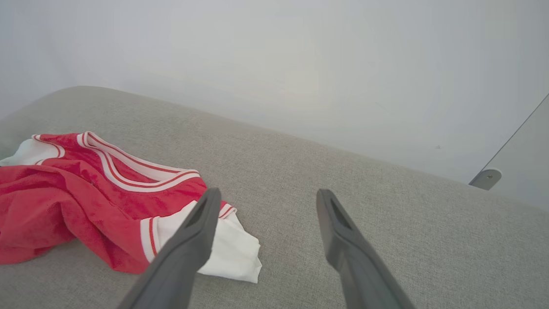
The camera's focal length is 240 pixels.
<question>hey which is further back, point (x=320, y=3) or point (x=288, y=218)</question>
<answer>point (x=320, y=3)</answer>
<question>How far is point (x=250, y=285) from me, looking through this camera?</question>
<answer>247mm</answer>
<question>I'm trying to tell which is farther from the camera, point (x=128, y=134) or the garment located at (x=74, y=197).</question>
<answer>point (x=128, y=134)</answer>
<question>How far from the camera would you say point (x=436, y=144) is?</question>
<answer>505mm</answer>
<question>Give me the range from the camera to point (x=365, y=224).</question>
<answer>304mm</answer>
